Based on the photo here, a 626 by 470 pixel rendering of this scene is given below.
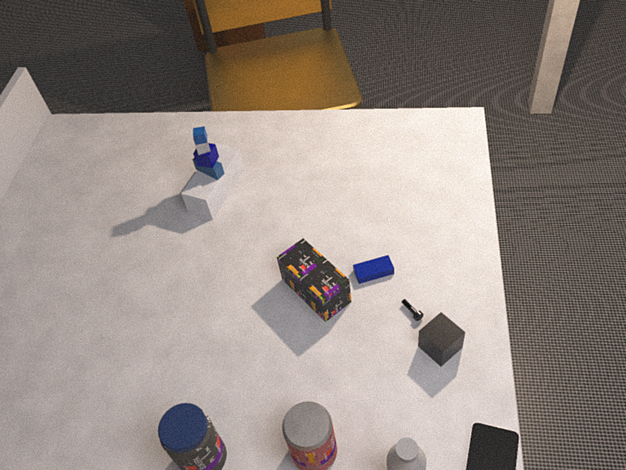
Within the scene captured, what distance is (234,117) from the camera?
152.4 centimetres

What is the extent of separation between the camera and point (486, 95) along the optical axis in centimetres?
243.4

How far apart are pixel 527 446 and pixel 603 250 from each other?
70.1 cm

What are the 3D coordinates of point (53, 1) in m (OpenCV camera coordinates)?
(-1.359, -1.219, 3.245)

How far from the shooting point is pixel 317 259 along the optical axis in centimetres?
113.2

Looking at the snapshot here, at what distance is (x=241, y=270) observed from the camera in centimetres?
122.8

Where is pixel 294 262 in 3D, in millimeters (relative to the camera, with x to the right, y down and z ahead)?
(-34, 49, 1134)

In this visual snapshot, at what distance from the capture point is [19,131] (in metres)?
1.488

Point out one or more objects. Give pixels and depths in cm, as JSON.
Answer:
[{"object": "block", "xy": [207, 157], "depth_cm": 126.0}, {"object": "cube", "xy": [199, 135], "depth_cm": 122.4}]

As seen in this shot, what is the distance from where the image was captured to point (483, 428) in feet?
3.198

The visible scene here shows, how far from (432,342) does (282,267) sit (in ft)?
1.007

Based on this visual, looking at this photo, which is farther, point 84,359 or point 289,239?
point 289,239

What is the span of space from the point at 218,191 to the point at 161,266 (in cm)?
19.9

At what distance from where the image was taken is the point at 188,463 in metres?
0.906

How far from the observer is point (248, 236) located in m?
1.280

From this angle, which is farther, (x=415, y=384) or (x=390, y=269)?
(x=390, y=269)

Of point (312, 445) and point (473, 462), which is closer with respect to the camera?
point (312, 445)

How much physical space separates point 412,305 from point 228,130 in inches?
25.66
